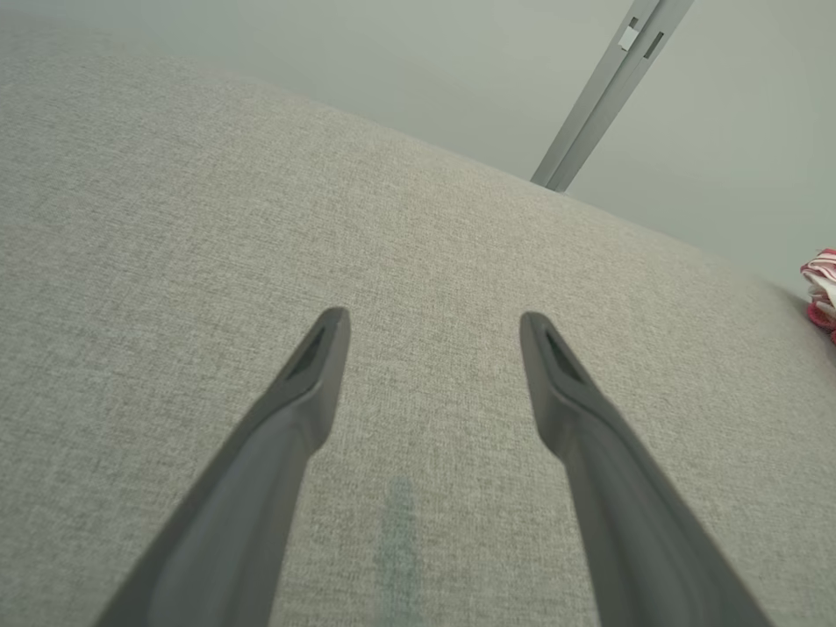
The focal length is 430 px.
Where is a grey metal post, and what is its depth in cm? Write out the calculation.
Location: (606, 88)
Edge pixels: (590, 76), (626, 100)
Size in pixels = sqrt((626 - 590)^2 + (100 - 76)^2) = 43 px
Physical size: about 6.1 cm
Distance from the camera = focal length * physical size / size in pixels = 430 * 6.1 / 43 = 61.0 cm
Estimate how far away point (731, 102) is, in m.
0.576
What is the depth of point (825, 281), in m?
0.361
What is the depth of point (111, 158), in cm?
19.9
